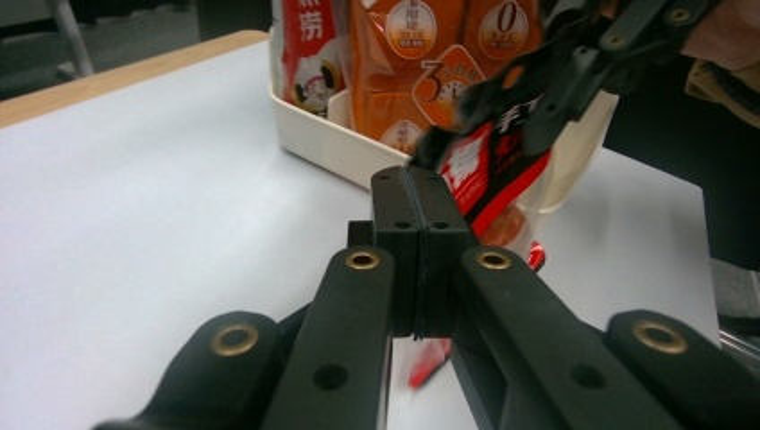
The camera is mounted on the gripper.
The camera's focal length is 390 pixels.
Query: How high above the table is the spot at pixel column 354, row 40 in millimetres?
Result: 100 mm
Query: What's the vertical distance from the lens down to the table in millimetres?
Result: 194 mm
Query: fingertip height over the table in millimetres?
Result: 125 mm
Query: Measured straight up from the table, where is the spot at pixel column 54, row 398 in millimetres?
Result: 0 mm
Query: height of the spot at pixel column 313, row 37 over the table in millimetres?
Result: 96 mm
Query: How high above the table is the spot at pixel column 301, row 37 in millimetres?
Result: 96 mm
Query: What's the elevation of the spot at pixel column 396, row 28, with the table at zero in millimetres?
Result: 113 mm
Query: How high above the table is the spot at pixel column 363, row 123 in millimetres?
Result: 50 mm
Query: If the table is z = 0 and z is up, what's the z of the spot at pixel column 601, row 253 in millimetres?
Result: 0 mm
